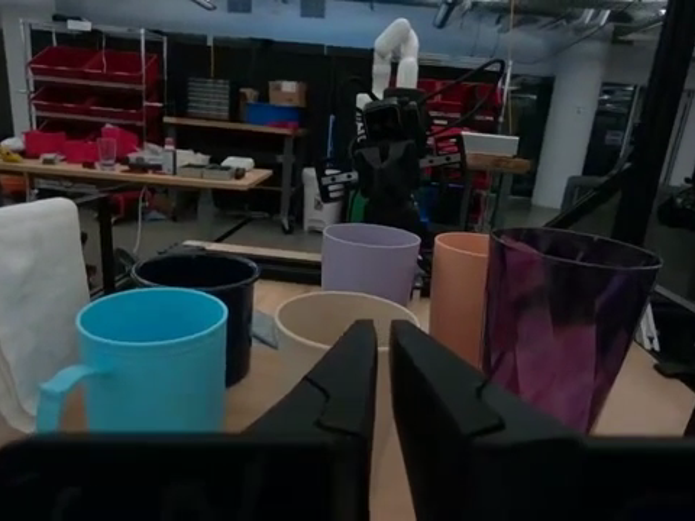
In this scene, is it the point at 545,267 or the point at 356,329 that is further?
the point at 545,267

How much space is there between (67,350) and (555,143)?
5811 mm

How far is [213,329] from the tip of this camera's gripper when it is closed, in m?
0.192

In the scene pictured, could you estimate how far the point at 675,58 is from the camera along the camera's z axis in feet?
2.059

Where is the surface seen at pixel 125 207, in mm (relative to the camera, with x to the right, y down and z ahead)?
(-1895, -450, 3986)

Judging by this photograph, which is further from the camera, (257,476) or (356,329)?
(356,329)

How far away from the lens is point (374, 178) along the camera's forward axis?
0.562 metres

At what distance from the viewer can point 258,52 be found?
203.68 inches

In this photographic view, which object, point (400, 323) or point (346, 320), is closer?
point (400, 323)

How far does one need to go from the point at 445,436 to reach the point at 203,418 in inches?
10.08

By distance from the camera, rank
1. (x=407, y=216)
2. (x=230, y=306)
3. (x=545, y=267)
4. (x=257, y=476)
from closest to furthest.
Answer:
(x=257, y=476) → (x=545, y=267) → (x=230, y=306) → (x=407, y=216)

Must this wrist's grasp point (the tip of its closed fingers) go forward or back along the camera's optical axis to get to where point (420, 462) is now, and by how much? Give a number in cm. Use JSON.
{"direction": "back", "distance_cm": 2.8}

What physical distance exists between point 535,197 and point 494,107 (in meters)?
1.512

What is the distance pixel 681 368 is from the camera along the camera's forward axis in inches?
22.65

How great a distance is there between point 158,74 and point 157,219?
174.0cm

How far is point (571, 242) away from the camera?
295 mm

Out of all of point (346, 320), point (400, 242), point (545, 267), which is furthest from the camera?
point (400, 242)

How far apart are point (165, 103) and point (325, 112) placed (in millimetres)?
1803

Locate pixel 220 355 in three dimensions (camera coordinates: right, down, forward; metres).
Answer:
(-0.079, 0.059, 0.292)

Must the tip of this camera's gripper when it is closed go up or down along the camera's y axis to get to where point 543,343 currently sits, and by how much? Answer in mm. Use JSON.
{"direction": "down", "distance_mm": 26}

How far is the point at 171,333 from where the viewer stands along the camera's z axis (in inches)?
12.64

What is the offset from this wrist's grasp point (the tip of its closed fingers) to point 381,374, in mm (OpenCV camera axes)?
(8, 39, 134)

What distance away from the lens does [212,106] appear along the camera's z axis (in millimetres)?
5087

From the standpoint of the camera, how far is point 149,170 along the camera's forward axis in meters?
2.635

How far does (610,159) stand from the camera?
5353mm

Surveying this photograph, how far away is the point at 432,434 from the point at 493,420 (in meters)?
0.015

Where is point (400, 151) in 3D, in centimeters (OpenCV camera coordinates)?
(6.2, -12.9, 55.4)
